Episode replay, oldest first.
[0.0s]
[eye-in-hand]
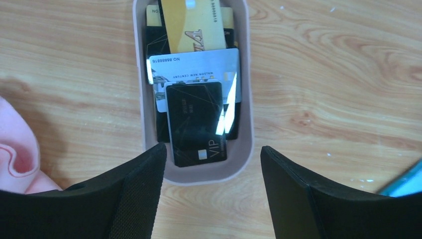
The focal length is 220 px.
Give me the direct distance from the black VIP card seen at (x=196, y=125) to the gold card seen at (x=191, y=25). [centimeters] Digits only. 9.6
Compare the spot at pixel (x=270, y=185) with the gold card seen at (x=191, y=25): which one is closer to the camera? spot at pixel (x=270, y=185)
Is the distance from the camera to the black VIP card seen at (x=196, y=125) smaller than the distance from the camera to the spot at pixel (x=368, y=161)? Yes.
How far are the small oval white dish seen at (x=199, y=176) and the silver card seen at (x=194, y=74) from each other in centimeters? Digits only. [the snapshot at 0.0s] 10.2
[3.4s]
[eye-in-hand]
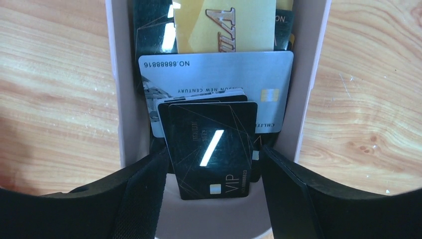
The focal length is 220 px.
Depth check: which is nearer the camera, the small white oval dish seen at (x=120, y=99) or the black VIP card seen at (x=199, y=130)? small white oval dish
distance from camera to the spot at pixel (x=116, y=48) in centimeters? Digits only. 10.0
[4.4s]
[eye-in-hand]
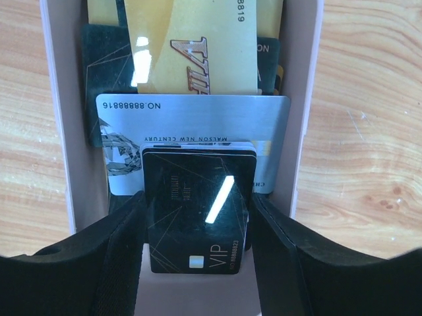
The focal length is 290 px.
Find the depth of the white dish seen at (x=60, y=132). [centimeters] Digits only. 11.0
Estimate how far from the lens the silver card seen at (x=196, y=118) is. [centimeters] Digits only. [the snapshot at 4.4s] 13.0
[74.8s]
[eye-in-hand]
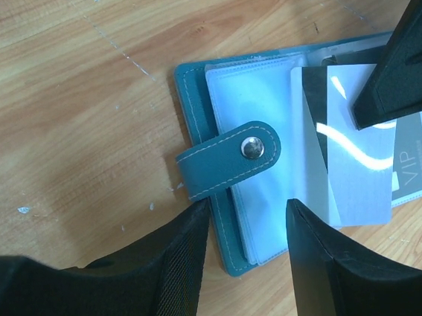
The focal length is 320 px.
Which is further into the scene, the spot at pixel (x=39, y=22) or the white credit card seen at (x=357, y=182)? white credit card seen at (x=357, y=182)
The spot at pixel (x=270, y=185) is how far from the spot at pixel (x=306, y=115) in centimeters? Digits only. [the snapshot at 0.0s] 15.9
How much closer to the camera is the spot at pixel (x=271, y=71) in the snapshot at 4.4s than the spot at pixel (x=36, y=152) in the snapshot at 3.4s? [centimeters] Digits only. 3.0
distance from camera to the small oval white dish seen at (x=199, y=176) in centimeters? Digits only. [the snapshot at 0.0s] 22.0
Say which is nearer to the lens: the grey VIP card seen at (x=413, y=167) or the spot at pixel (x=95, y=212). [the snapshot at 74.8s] spot at pixel (x=95, y=212)
